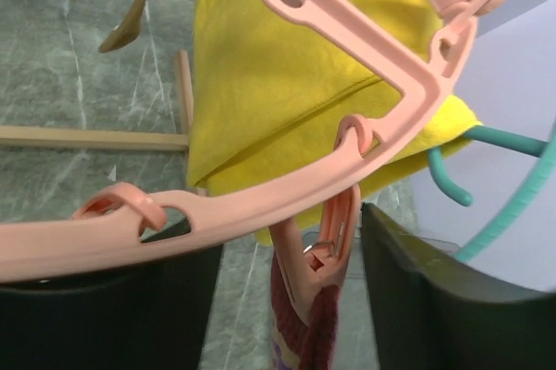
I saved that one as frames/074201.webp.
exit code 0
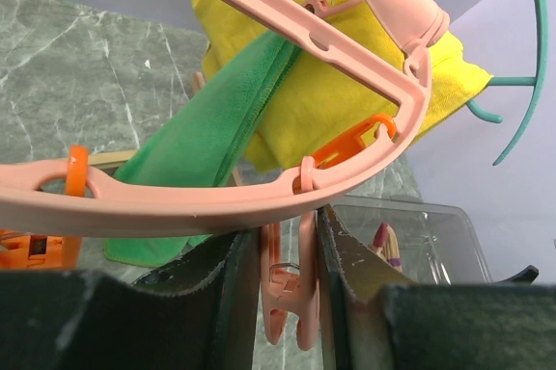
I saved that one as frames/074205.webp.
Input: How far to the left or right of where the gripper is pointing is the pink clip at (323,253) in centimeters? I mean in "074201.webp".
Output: 1.2 centimetres to the right
